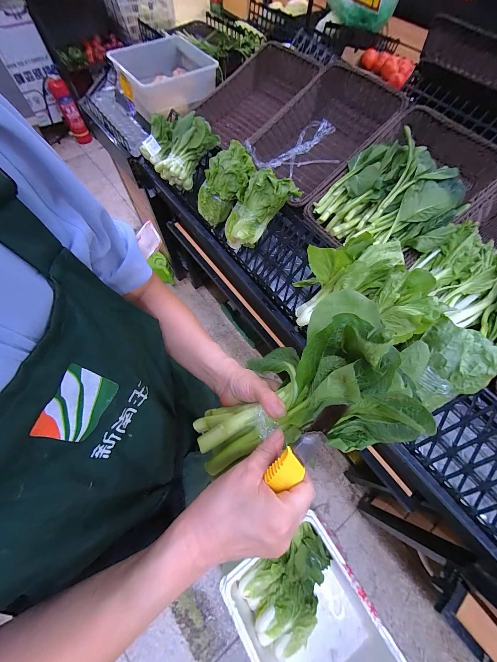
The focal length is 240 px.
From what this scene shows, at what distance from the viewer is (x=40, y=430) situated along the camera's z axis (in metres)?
0.16

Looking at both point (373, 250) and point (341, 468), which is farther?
point (341, 468)

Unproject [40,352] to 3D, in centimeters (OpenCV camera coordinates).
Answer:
(-13.1, 1.4, 15.4)

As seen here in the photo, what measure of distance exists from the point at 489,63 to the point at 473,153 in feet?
0.94

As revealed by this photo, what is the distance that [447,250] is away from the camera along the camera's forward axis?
1.810 feet

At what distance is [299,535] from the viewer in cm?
97.5

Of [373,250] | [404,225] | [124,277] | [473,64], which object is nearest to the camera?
[124,277]

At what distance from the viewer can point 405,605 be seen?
1.06m

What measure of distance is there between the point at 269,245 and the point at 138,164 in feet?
2.06

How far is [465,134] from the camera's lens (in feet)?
1.99

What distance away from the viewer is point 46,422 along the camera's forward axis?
0.540 ft

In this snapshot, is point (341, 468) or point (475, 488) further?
point (341, 468)

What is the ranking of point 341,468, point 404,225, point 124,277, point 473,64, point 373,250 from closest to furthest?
point 124,277, point 373,250, point 404,225, point 473,64, point 341,468

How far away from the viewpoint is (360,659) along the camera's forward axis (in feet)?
3.11

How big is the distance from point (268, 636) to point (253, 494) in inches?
46.95

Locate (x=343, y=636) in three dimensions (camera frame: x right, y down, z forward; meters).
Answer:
(0.388, 1.253, 1.003)

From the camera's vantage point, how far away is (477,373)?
0.41 meters

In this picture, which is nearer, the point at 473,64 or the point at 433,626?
the point at 473,64

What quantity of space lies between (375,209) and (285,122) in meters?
0.45

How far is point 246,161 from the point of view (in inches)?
25.59

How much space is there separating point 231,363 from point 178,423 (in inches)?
5.47

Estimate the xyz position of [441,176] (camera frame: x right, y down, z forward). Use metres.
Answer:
(0.444, -0.355, 0.564)

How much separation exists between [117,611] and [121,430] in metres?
0.12
